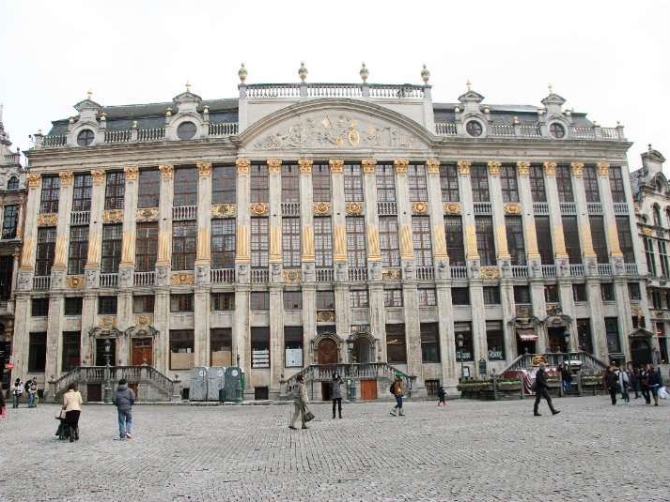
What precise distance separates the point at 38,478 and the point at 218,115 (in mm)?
36914

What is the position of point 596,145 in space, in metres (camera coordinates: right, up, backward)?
(19.54, 7.88, -45.58)

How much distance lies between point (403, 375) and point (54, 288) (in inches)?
954

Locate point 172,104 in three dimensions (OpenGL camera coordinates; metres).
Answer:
(-13.12, 11.83, -48.42)

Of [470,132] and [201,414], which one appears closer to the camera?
[201,414]

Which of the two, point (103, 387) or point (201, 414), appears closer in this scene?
point (201, 414)

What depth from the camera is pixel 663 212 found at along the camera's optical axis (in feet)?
166

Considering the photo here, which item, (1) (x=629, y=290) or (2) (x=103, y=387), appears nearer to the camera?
(2) (x=103, y=387)

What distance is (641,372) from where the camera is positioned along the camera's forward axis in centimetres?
2647

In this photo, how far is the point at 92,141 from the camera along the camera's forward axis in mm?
43976

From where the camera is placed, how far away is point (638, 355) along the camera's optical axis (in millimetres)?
42141

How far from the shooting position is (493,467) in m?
11.6

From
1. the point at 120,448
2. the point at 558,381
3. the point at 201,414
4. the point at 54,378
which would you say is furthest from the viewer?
the point at 54,378

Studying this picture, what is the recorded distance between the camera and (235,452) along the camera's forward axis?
1475 cm

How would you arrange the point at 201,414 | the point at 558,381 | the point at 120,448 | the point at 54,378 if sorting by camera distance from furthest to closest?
the point at 54,378 > the point at 558,381 > the point at 201,414 > the point at 120,448

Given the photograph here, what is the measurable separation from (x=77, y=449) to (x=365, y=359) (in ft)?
88.8

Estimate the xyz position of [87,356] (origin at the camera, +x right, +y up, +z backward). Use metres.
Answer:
(-16.36, -6.96, -39.60)

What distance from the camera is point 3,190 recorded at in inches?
1771

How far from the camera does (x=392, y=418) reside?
22754 millimetres

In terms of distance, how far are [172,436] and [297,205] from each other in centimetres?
2586

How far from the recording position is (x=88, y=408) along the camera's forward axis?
1222 inches

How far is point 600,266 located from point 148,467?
38.7 meters

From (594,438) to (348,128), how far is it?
32.2m
